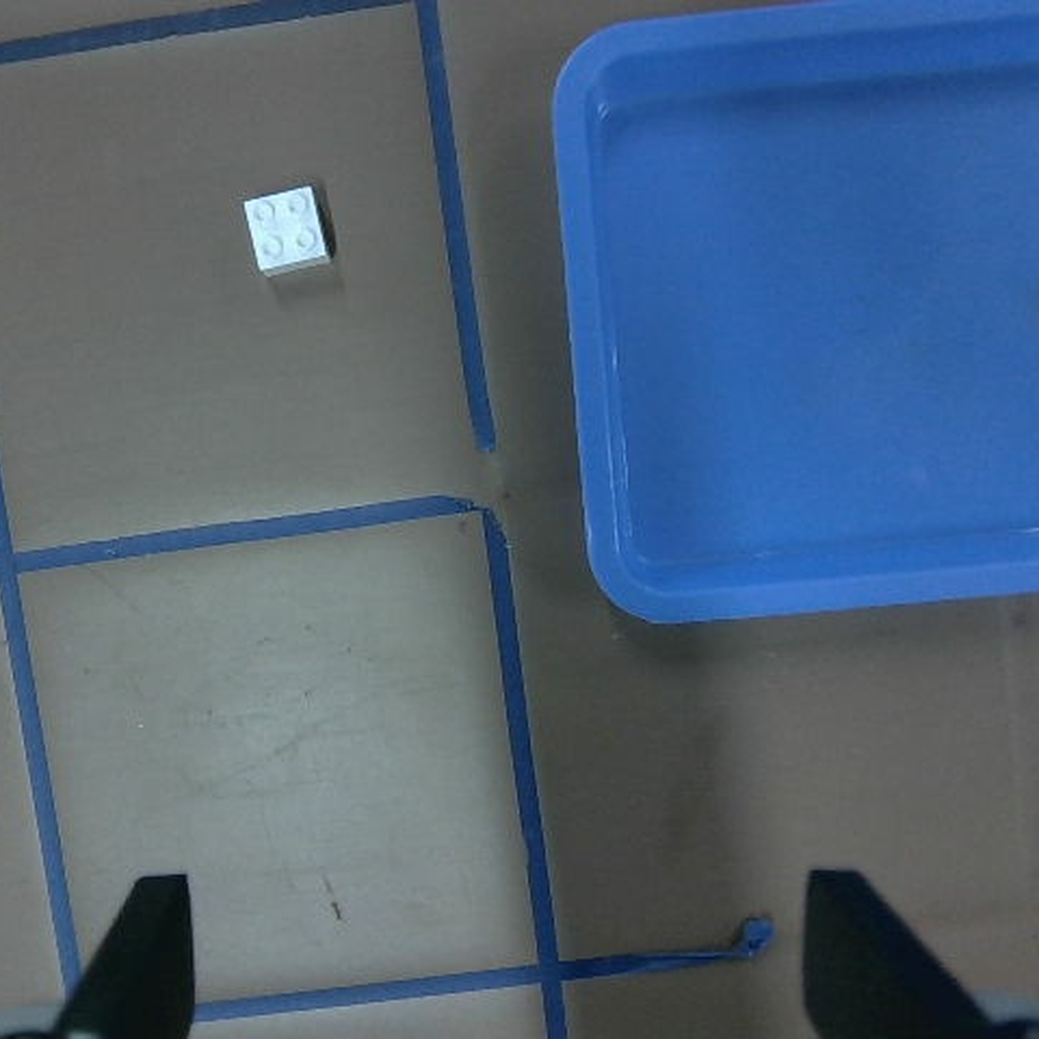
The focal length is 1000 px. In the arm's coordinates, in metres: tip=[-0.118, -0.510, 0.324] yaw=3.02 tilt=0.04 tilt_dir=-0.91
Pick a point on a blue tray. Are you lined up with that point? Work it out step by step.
Blue tray: at (836, 211)
Going straight down, the gripper lands at: (472, 590)
Gap right in the picture ≈ 0.173 m
Gap up in the picture ≈ 0.179 m
Picture right, in the arm's axes = (cos(yaw), sin(yaw)) = (cos(3.02), sin(3.02)) = (-0.993, 0.121)
Picture up, in the arm's axes = (-sin(yaw), cos(yaw)) = (-0.121, -0.993)
Move = gap right × picture right + gap up × picture up = 0.173 × (-0.993, 0.121) + 0.179 × (-0.121, -0.993) = (-0.193, -0.157) m
Target = tip + move = (-0.118, -0.510) + (-0.193, -0.157) = (-0.311, -0.667) m
Distance to move = √((-0.193)² + (-0.157)²) = 0.249 m
Lined up (within 0.02 m)? 0.249 ≥ 0.02, so no
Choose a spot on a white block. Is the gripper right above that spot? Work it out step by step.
White block: at (282, 221)
Going straight down, the gripper lands at: (472, 590)
Gap right in the picture ≈ -0.089 m
Gap up in the picture ≈ 0.177 m
Picture right, in the arm's axes = (cos(yaw), sin(yaw)) = (cos(3.02), sin(3.02)) = (-0.993, 0.121)
Picture up, in the arm's axes = (-sin(yaw), cos(yaw)) = (-0.121, -0.993)
Move = gap right × picture right + gap up × picture up = -0.089 × (-0.993, 0.121) + 0.177 × (-0.121, -0.993) = (0.067, -0.187) m
Target = tip + move = (-0.118, -0.510) + (0.067, -0.187) = (-0.051, -0.697) m
Distance to move = √(0.067² + (-0.187)²) = 0.199 m
Lined up (within 0.02 m)? 0.199 ≥ 0.02, so no
